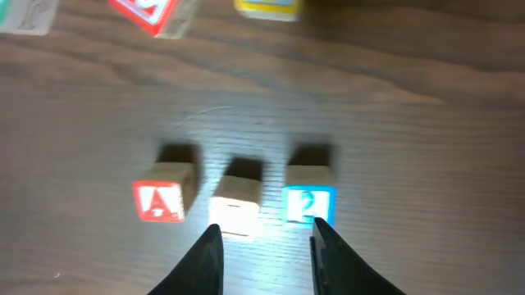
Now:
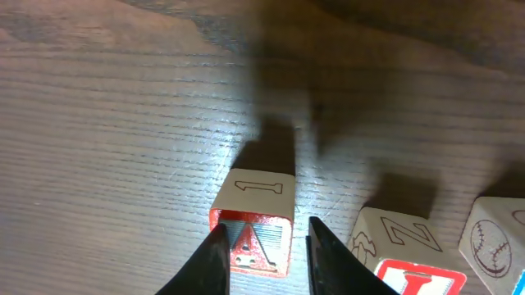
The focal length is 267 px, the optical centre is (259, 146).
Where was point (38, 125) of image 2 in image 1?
[19, 129]
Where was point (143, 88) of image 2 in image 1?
[84, 104]
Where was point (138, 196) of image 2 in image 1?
[85, 174]
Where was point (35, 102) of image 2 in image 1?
[18, 114]
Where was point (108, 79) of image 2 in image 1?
[63, 99]
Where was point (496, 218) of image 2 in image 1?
[285, 175]
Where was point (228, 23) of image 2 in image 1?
[129, 67]
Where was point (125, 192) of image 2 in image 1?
[76, 172]
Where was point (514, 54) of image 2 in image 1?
[280, 83]
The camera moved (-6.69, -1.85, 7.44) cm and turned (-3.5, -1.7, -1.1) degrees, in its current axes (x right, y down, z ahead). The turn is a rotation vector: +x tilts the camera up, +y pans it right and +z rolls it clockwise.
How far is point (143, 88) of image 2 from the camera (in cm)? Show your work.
Same point in image 1: (84, 104)
Lens distortion: small
Without the rotation = (84, 104) rotated by (3.5, 1.7, 1.1) degrees = (94, 85)
Disparity in x = 94 − 143 = -49 px
Pixels from centre = 94 − 259 = -165 px
Depth = (focal length × move right − pixels from centre × move ahead) ÷ disparity = (267 × (-6.69) − (-165) × 7.44) ÷ (-49) = (-1786.23 − (-1227.6)) ÷ (-49) = -558.63 ÷ (-49) = 11.4 cm
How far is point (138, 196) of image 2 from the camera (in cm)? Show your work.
Same point in image 1: (85, 174)
Lens distortion: small
Without the rotation = (85, 174) rotated by (3.5, 1.7, 1.1) degrees = (96, 154)
Disparity in x = 96 − 138 = -42 px
Pixels from centre = 96 − 259 = -163 px
Depth = (focal length × move right − pixels from centre × move ahead) ÷ disparity = (267 × (-6.69) − (-163) × 7.44) ÷ (-42) = (-1786.23 − (-1212.72)) ÷ (-42) = -573.51 ÷ (-42) = 13.7 cm
